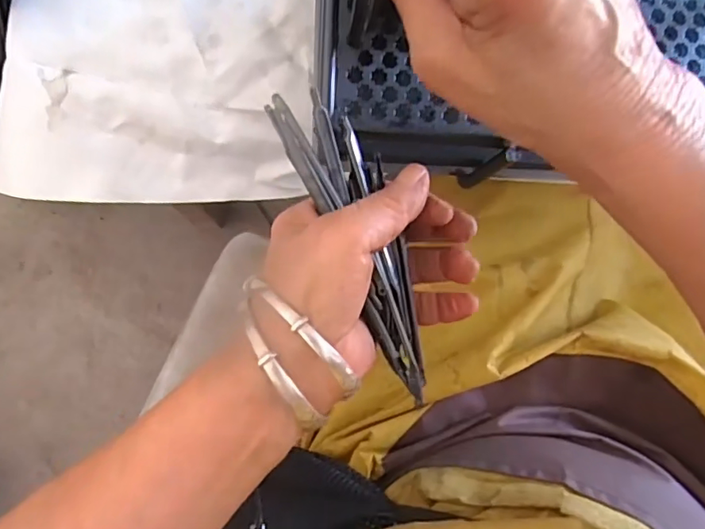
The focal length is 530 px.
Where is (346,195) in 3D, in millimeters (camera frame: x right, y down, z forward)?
(-3, -31, 242)

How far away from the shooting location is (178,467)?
8.00 inches

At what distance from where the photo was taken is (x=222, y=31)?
1.052ft

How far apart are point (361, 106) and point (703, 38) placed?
0.816 feet

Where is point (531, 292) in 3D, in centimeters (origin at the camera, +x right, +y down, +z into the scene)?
(12.2, 1.9, 36.4)

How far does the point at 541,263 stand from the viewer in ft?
1.200

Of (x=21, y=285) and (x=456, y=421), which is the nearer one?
(x=456, y=421)

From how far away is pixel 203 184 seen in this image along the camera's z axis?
36.0 centimetres

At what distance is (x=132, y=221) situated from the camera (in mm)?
822

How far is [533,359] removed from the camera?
0.335m

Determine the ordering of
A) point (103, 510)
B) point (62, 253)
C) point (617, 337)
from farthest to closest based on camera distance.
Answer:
point (62, 253), point (617, 337), point (103, 510)

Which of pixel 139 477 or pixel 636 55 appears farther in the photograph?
pixel 139 477

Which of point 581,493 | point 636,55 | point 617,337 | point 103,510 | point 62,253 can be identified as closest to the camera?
point 636,55

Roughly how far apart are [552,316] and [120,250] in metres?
0.669

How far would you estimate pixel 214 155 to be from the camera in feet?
1.150

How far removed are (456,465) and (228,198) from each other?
0.748ft

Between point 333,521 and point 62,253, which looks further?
point 62,253

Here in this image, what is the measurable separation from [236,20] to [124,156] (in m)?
0.109

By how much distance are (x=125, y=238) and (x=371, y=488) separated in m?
0.638

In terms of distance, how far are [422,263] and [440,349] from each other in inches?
4.27

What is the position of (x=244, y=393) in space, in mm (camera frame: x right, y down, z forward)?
(-41, 50, 205)

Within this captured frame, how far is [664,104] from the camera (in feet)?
0.530

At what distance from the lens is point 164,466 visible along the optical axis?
0.202 m
